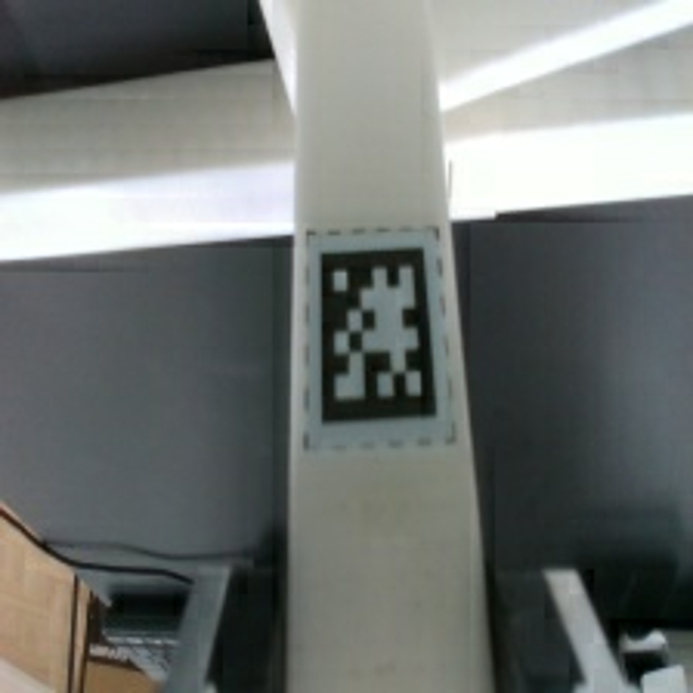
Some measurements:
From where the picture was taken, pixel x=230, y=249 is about 23 cm away.
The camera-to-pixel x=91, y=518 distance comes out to 40 cm.
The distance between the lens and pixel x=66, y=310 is 26 cm.
